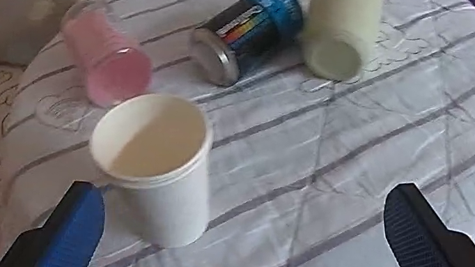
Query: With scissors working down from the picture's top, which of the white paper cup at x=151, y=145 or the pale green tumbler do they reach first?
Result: The pale green tumbler.
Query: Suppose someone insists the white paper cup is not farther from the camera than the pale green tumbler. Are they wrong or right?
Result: Right.
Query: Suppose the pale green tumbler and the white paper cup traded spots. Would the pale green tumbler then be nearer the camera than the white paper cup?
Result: Yes.
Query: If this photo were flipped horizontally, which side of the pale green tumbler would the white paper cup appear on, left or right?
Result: Right.
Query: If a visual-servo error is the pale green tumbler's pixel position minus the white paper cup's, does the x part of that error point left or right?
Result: Right.
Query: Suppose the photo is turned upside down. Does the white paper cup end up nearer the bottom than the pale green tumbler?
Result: No.
